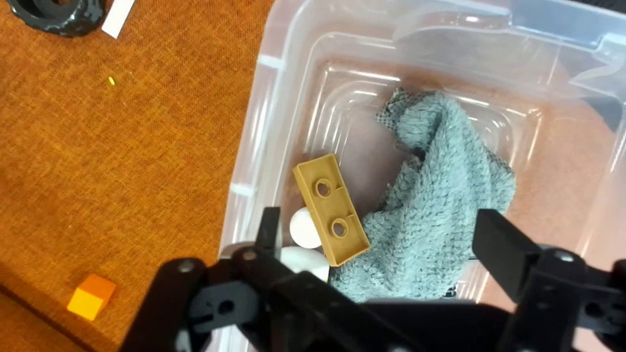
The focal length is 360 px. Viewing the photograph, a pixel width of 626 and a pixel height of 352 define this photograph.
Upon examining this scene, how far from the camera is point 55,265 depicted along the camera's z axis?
34.2 cm

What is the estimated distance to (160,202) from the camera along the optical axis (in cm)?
33.5

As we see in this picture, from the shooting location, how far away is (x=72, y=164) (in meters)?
0.32

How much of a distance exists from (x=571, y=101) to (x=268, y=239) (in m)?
0.28

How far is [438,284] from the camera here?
30.5 centimetres

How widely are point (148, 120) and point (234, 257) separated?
0.25 metres

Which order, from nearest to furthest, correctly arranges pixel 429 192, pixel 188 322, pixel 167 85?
pixel 188 322, pixel 429 192, pixel 167 85

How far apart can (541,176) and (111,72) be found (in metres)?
0.38

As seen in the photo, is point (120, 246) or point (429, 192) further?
point (120, 246)

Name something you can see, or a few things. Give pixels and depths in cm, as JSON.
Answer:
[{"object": "grey cloth", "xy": [435, 200], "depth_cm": 27.5}, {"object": "tan brick", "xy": [333, 207], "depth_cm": 30.1}, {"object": "plastic box", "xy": [264, 142], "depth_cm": 19.6}]

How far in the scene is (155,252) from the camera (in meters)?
0.35

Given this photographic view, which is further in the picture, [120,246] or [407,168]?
[120,246]

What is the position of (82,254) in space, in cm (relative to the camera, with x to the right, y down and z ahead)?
(-22.0, 7.3, 34.1)

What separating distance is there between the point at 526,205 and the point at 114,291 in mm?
395

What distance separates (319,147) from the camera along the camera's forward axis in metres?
0.33

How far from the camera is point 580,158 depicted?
0.28m

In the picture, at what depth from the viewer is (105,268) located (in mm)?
346

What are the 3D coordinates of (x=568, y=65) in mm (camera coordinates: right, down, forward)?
(156, -69, 220)
